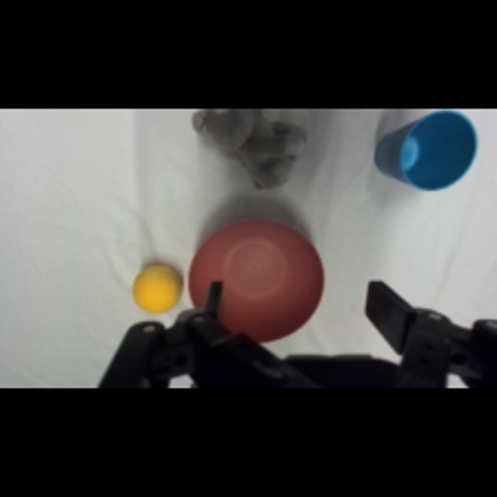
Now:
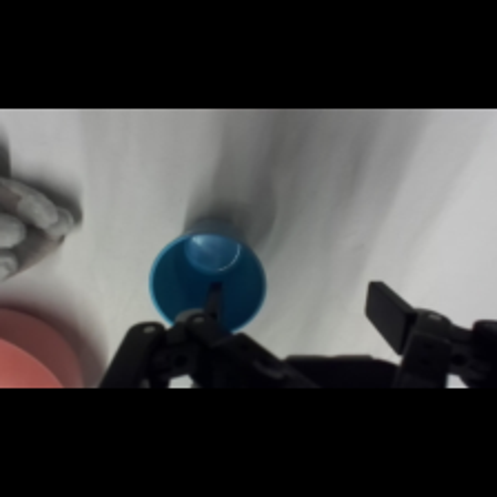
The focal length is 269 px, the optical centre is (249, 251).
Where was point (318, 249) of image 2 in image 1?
hidden
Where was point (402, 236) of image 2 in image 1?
out of view
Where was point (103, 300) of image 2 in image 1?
[312, 210]
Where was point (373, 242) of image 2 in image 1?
out of view
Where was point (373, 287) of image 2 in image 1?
on the gripper
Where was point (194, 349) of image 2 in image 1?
on the gripper
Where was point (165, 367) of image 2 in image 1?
on the gripper
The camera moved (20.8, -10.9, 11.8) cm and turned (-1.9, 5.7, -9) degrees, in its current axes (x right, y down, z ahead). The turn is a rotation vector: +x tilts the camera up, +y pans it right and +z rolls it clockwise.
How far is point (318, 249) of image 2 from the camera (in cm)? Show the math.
Match in image 1: hidden, so can't triangulate
Depth: about 26.3 cm
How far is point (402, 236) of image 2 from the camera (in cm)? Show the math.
Match in image 1: out of view, so can't triangulate
Depth: about 26.3 cm
